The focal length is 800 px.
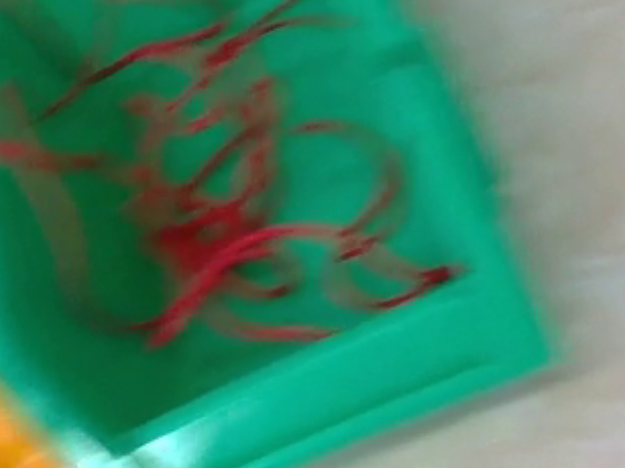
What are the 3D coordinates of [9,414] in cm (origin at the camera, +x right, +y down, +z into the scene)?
(-7.2, 4.3, 19.8)

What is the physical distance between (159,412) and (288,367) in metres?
0.05

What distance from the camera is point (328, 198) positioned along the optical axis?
253mm

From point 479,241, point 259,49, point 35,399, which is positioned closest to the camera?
point 479,241

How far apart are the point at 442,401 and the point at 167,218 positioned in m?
0.12

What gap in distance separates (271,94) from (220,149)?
0.03 m

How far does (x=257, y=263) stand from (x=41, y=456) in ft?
0.28

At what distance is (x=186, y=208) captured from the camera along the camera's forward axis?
0.27 meters

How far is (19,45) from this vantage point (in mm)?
256

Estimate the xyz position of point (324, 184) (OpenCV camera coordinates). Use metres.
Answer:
(0.004, -0.015, 0.256)

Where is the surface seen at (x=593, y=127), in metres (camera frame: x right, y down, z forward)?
(0.080, -0.031, 0.223)

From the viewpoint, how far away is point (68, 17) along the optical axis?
27.7 centimetres

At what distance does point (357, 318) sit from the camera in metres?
0.23

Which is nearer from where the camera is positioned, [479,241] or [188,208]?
[479,241]

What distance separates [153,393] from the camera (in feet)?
0.74

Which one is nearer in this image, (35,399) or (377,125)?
(35,399)

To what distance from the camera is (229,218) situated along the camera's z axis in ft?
0.85

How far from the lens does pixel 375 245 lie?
9.41 inches

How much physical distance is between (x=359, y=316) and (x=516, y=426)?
56 millimetres

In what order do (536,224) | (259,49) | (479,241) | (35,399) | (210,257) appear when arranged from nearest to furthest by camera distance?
(479,241)
(35,399)
(536,224)
(210,257)
(259,49)

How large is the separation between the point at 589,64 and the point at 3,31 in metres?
0.17

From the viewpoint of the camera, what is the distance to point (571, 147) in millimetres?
225

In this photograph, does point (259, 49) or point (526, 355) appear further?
point (259, 49)
